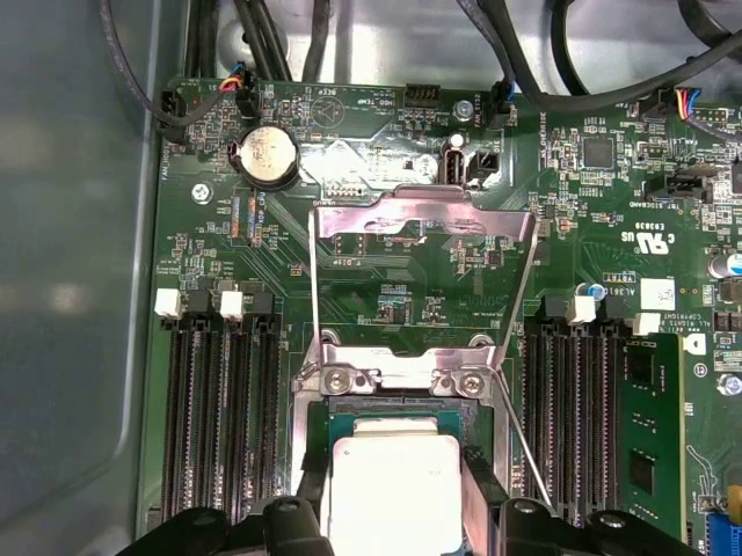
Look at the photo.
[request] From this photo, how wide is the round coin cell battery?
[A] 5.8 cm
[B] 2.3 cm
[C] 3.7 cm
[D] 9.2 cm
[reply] B
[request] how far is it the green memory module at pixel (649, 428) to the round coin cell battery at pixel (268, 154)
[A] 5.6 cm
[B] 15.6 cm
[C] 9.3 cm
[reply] B
